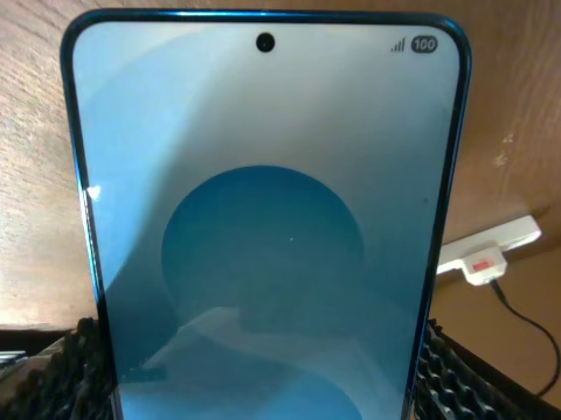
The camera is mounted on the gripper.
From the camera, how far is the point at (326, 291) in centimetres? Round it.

8 cm

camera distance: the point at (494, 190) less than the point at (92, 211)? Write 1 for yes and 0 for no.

0

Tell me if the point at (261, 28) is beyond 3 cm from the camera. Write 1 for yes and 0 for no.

1

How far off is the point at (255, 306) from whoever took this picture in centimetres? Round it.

8 cm

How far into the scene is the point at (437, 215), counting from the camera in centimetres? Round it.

8 cm

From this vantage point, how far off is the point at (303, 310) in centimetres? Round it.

8 cm

